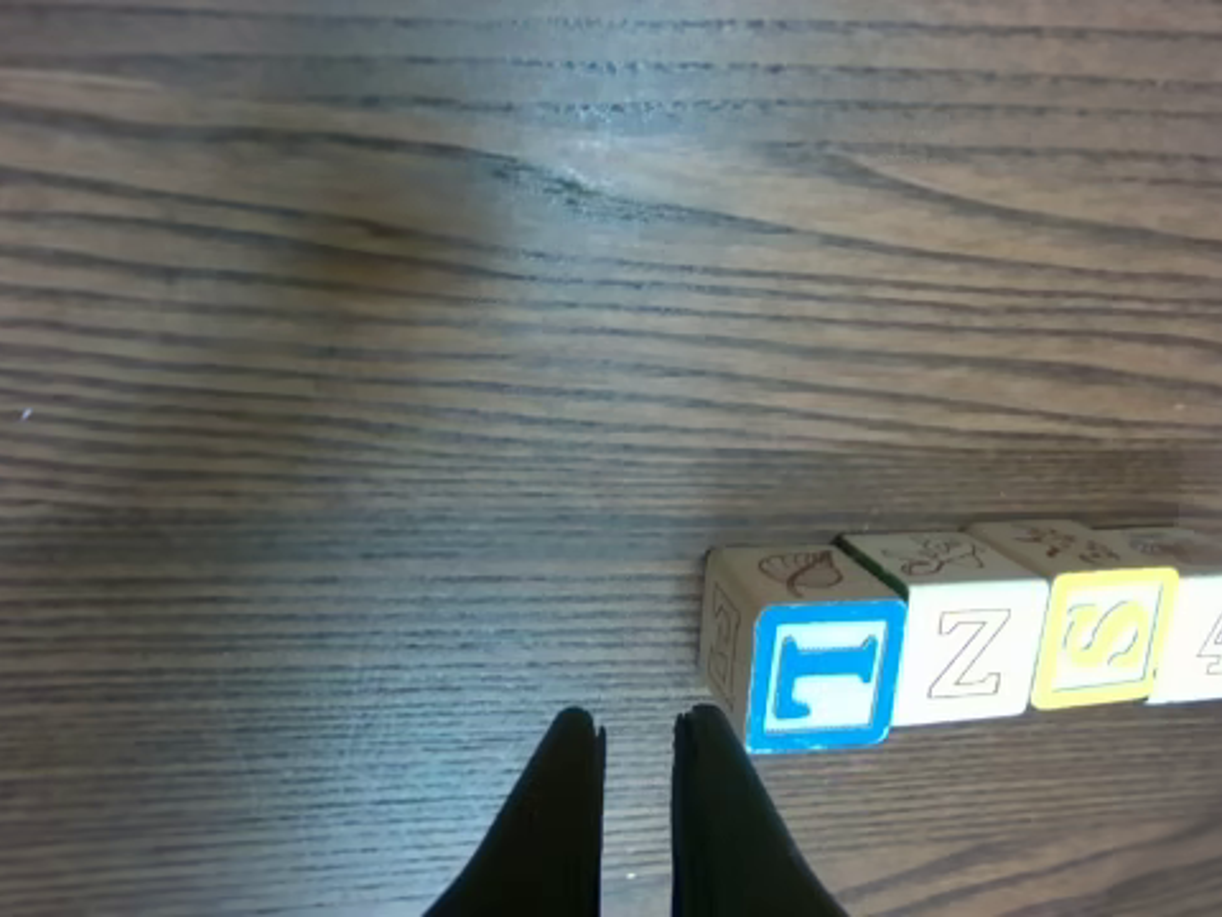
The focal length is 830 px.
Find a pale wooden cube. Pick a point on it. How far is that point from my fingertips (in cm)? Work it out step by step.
Where the fingertips would meet: at (617, 753), depth ≈ 9.5 cm
Pale wooden cube: at (976, 599), depth ≈ 15.6 cm
Ahead = object depth − fingertip depth = 15.6 − 9.5 = 6.1 cm
Right of the fingertips ≈ 6.7 cm
Down from the fingertips ≈ -0.7 cm
Total distance = √(ahead² + right² + down²) = √(6.1² + 6.7² + (-0.7)²) = 9.1 cm
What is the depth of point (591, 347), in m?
0.159
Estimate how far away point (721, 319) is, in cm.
16.3
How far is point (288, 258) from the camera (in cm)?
14.4
